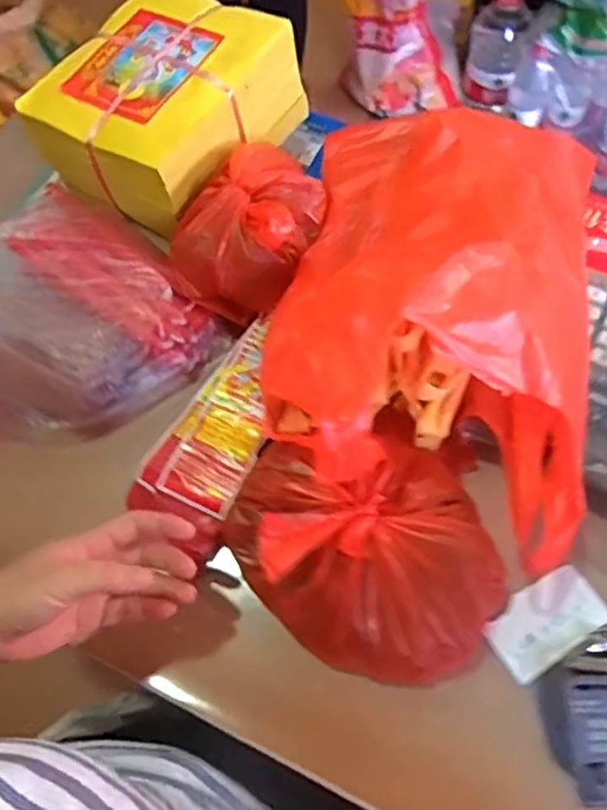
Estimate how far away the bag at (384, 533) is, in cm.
49.2
